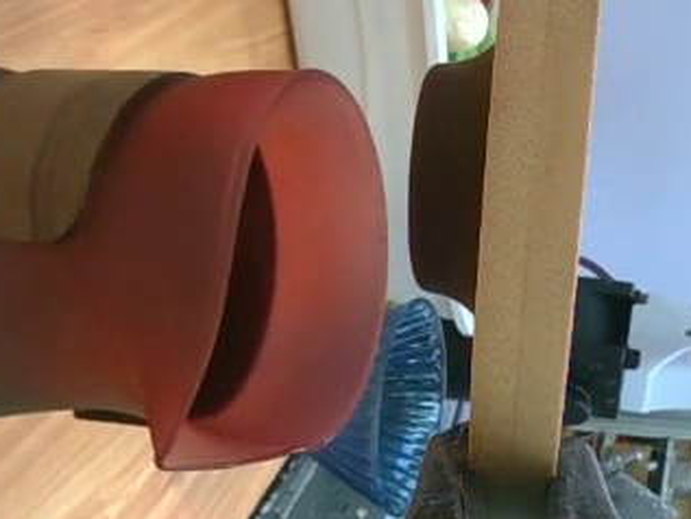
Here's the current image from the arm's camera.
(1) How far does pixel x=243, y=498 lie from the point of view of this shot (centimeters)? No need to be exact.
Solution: 44 cm
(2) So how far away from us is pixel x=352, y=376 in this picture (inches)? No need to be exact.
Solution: 8 in
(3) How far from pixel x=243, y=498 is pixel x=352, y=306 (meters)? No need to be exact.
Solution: 0.25 m
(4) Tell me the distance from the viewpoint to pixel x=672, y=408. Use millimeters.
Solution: 551 mm
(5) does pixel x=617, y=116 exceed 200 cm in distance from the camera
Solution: no
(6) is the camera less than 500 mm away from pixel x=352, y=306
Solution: yes
